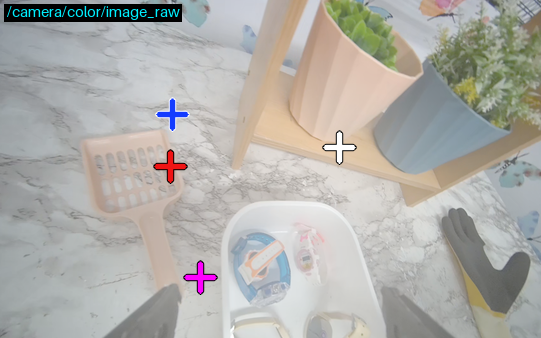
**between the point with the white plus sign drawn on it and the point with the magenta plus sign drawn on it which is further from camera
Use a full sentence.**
Given the point with the white plus sign drawn on it and the point with the magenta plus sign drawn on it, the farther one from the lens is the point with the white plus sign drawn on it.

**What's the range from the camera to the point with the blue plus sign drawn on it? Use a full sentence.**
The distance between the camera and the point with the blue plus sign drawn on it comes out to 33.5 cm.

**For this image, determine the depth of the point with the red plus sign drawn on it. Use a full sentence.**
From the lens, the point with the red plus sign drawn on it is about 28.4 cm away.

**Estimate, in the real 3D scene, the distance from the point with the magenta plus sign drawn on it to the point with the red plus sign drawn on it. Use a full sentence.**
The estimated distance from the point with the red plus sign drawn on it to the point with the magenta plus sign drawn on it is 13.5 cm.

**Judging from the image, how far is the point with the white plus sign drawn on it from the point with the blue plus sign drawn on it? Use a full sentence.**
In the real scene, the point with the white plus sign drawn on it and the point with the blue plus sign drawn on it are separated by 25.7 cm, point to point.

